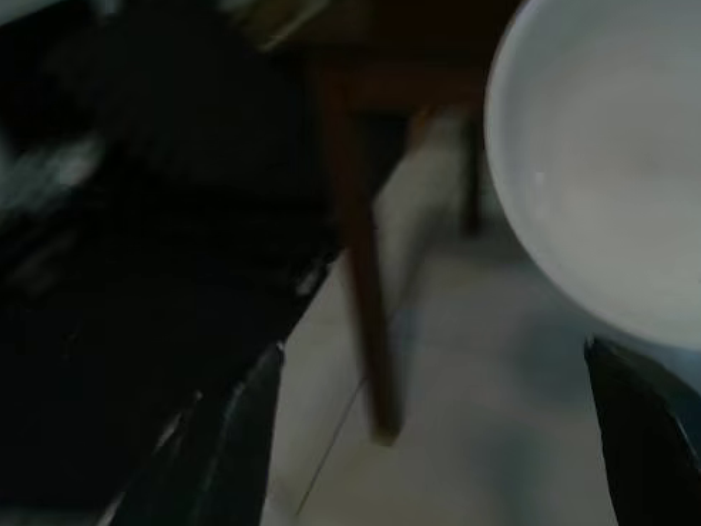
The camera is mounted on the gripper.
In the real scene, the bowl near 664,158 and point 614,174 are separated by 0.8 inches, point to point.
In the real scene, point 696,116 and point 479,452 are separated by 26.8 inches, point to point.
In the real scene, point 650,221 and point 475,395 are separated by 26.5 inches, point to point.
In the real scene, point 254,498 and point 489,482 are separated by 31.5 inches, point to point.
The bowl near 664,158 has a depth from the camera of 9.9 inches.
